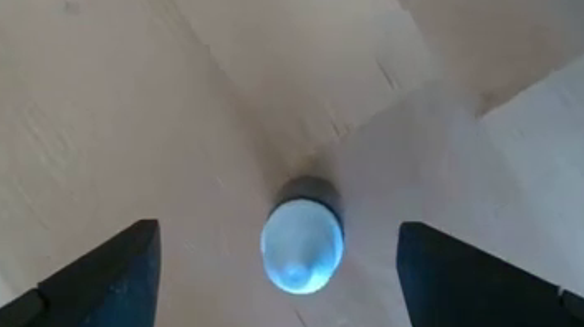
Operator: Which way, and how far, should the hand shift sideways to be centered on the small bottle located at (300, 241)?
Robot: right by 3 millimeters
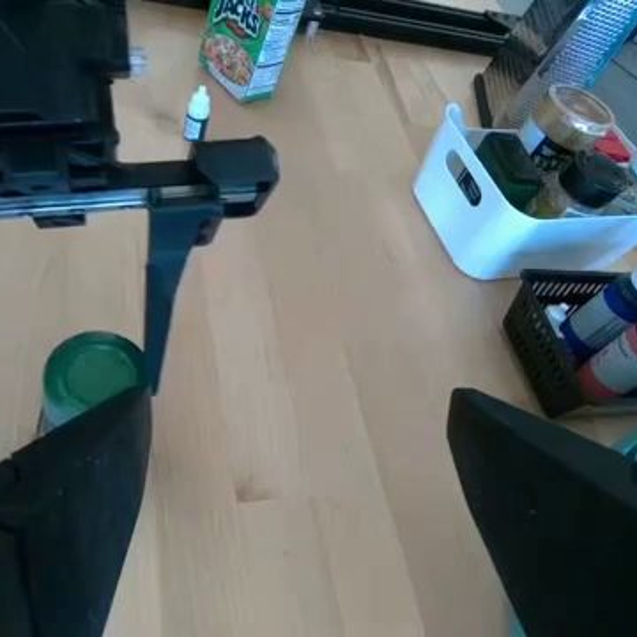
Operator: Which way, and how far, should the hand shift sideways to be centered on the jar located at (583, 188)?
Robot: right by 239 millimeters
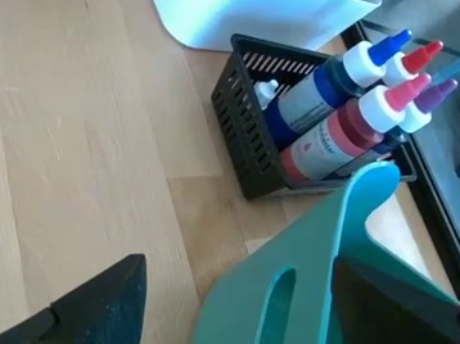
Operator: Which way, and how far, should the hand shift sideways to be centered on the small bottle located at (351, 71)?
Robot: right by 85 millimeters
